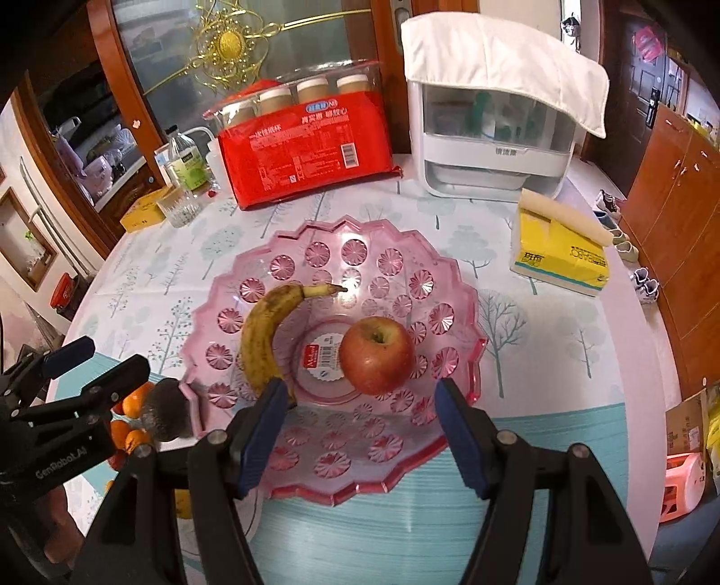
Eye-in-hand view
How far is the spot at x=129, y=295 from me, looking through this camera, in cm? 39 centimetres.
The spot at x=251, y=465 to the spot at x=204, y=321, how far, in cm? 23 centimetres.
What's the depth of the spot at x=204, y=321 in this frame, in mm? 251 millimetres.
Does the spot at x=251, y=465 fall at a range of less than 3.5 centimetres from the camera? No.
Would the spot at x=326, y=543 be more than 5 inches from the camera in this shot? Yes.
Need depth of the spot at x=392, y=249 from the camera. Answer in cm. 28 centimetres.
